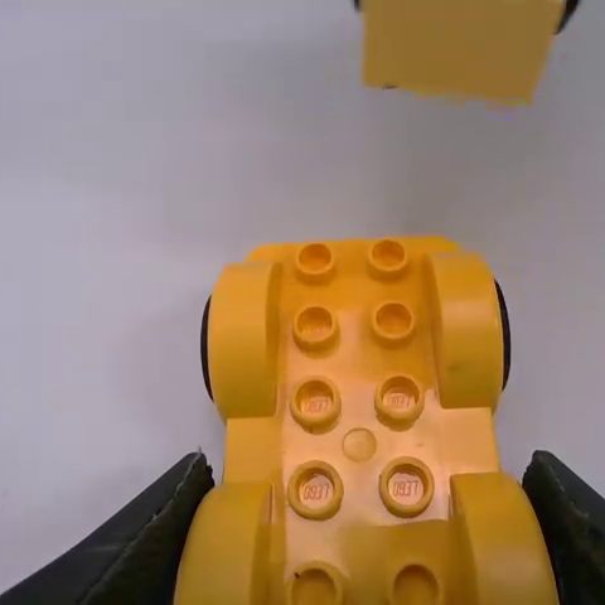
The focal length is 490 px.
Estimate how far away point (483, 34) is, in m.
0.08
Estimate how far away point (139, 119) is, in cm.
18.0
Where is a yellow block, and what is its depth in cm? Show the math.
Position in the image: (443, 47)
Endpoints: (364, 51), (548, 51)
Span in the image = 548 − 364 = 184 px
Physical span ≈ 3.2 cm
Distance = focal length × physical span ÷ span in the image = 490 × 3.2 ÷ 184 = 8.5 cm
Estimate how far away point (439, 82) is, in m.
0.09
